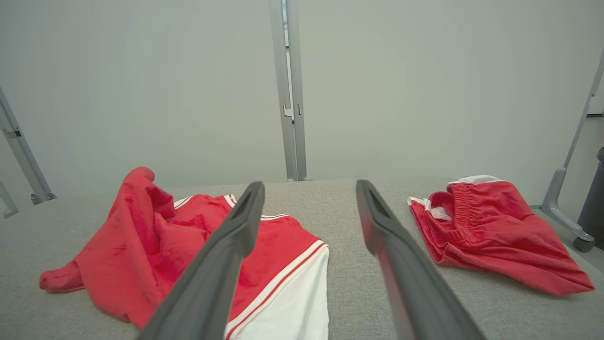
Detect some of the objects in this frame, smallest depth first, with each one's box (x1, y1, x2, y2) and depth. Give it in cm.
gray rolling stand: [139, 180, 485, 340], 5.8 cm
red and white shirt: [175, 195, 328, 339], 24.9 cm
red cloth: [39, 167, 319, 328], 29.6 cm
red cloth: [409, 176, 594, 295], 30.4 cm

